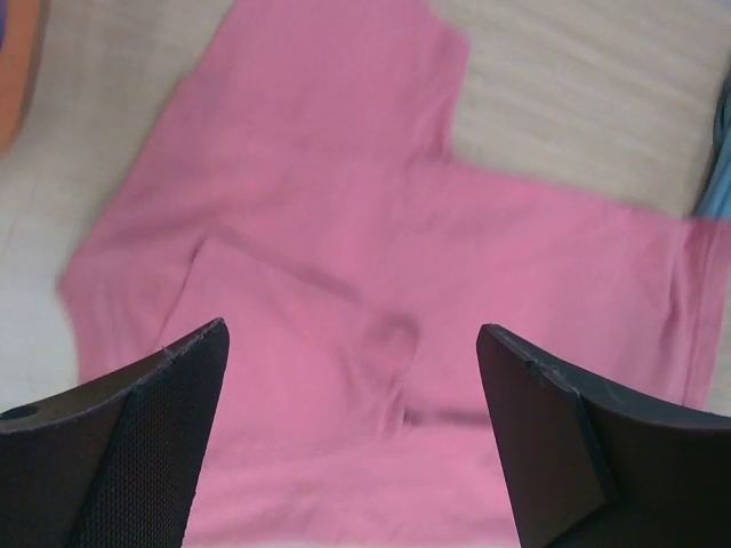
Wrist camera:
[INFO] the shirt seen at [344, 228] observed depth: 0.356 meters.
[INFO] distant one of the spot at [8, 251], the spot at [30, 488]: The spot at [8, 251].
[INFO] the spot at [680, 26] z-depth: 0.442 meters.
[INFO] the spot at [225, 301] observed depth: 0.336 meters.
